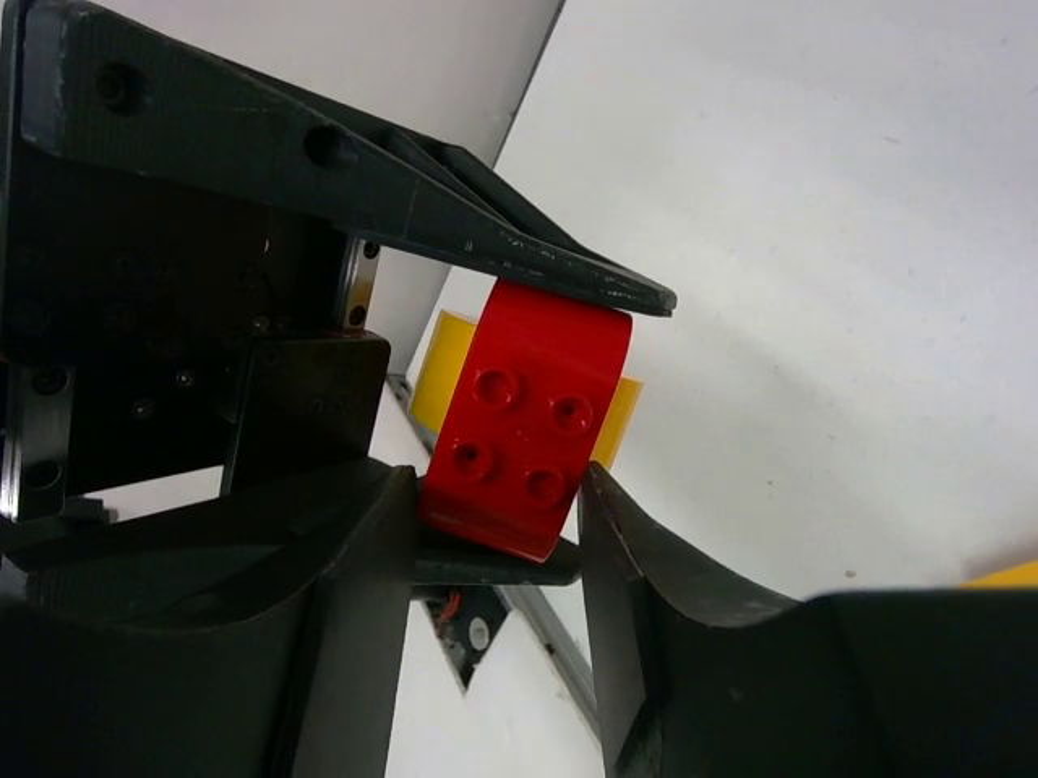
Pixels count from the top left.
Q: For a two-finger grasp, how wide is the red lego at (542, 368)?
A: 31 mm
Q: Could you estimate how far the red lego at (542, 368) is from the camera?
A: 134 mm
